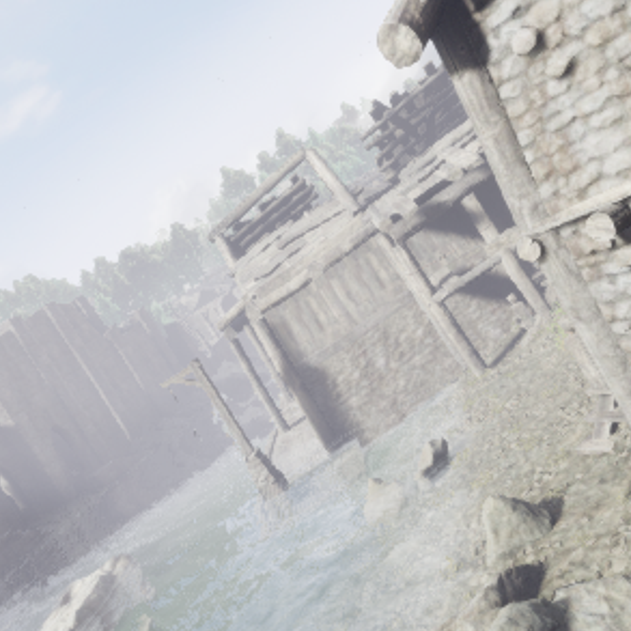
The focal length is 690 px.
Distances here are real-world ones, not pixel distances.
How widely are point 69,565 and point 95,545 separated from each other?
1681mm

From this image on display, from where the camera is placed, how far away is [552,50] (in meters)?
7.79

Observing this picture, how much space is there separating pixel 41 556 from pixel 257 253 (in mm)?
21171

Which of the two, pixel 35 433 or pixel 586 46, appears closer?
pixel 586 46

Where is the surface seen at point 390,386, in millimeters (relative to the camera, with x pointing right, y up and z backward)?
(2290, -2468, -23615)

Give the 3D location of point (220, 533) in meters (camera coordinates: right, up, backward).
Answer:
(-3.59, -8.05, -24.59)

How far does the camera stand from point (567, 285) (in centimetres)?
873

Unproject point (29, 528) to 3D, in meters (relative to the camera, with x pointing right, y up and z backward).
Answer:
(-17.81, -13.29, -39.53)

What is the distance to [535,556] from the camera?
405 inches

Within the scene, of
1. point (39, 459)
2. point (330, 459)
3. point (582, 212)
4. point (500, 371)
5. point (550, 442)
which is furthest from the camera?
point (39, 459)

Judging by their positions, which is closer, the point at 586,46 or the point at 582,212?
the point at 586,46

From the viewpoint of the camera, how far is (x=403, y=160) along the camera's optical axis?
30.1 meters

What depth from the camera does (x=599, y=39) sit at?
7391 mm

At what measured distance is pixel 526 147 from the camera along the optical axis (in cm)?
849

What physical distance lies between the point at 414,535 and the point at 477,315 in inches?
424

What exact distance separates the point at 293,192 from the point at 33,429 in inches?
1020

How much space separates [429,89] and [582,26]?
21.3 metres

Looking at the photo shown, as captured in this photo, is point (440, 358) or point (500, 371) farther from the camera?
point (440, 358)

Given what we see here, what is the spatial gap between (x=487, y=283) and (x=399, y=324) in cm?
295

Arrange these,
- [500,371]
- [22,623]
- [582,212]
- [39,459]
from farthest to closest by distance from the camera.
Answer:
[39,459], [22,623], [500,371], [582,212]

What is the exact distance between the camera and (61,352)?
49.1 meters

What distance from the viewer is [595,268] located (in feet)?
28.0

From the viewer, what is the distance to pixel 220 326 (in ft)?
92.9
